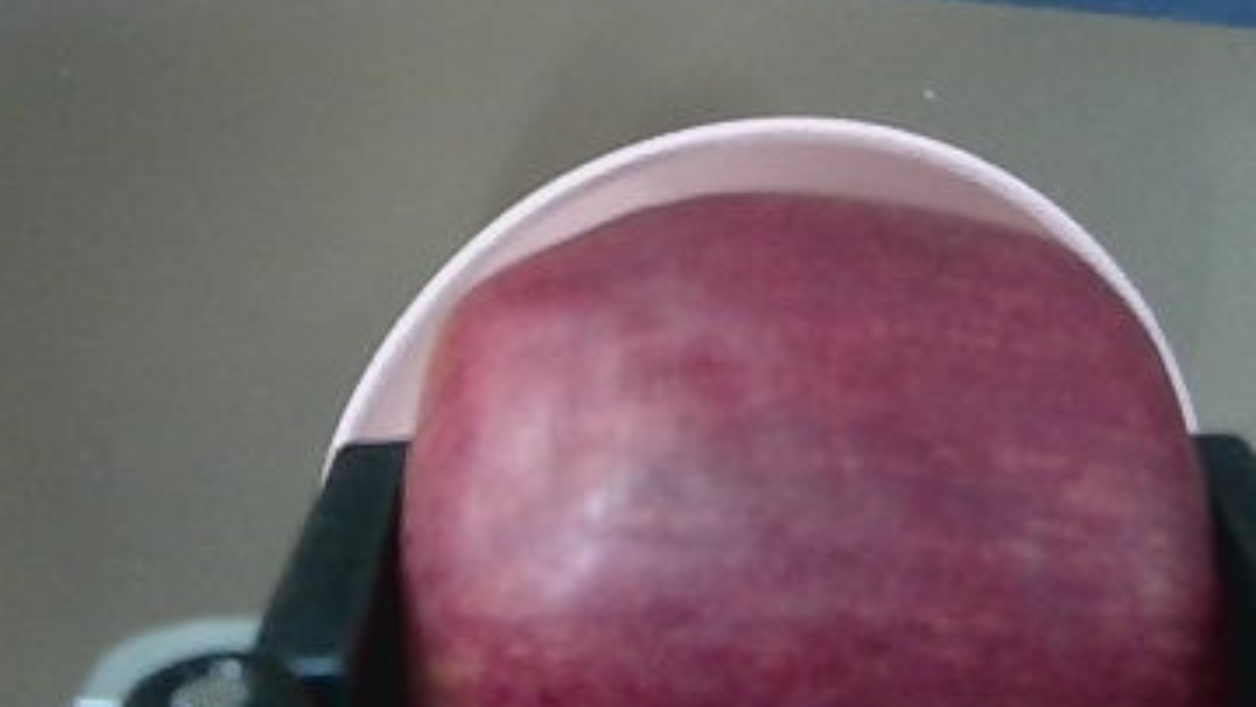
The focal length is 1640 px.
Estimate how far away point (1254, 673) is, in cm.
12.3
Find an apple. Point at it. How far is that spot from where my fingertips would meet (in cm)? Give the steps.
Where the fingertips would meet: at (786, 523), depth ≈ 15.9 cm
Apple: at (806, 554), depth ≈ 12.1 cm
Ahead = object depth - fingertip depth = 12.1 - 15.9 = -3.8 cm
Right of the fingertips ≈ -0.1 cm
Down from the fingertips ≈ -0.7 cm
Distance = √(ahead² + right² + down²) = √((-3.8)² + (-0.1)² + (-0.7)²) = 3.9 cm
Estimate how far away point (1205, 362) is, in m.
0.282
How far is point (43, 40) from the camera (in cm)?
23.8
